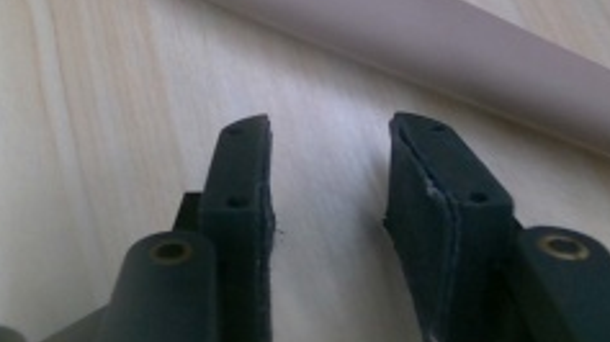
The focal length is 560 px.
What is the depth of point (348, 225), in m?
0.11
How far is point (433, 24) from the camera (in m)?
0.11
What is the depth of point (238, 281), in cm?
7.3
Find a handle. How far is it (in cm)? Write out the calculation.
Location: (407, 19)
Endpoints: (452, 95), (485, 14)
Span in pixels = √((485 - 452)² + (95 - 14)²) = 87 px
Real span ≈ 1.8 cm
Distance = focal length · real span / span in pixels = 560 · 1.8 / 87 = 11.6 cm
